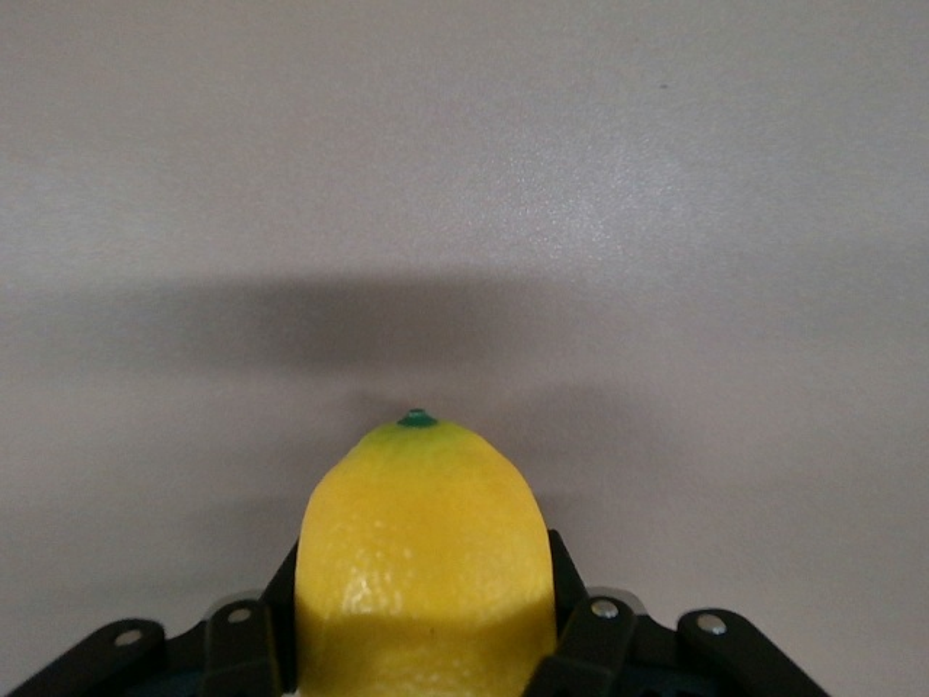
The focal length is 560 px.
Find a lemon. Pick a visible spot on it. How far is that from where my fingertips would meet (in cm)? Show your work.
Where the fingertips would meet: pixel (431, 555), depth ≈ 16.4 cm
Lemon: pixel (424, 594), depth ≈ 10.5 cm
Forward = object depth − fingertip depth = 10.5 − 16.4 = -5.9 cm
Right of the fingertips ≈ 0.3 cm
Down from the fingertips ≈ -1.4 cm
Distance = √(forward² + right² + down²) = √((-5.9)² + 0.3² + (-1.4)²) = 6.1 cm
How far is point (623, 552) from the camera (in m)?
0.183
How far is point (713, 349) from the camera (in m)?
0.172
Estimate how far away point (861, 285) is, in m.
0.169
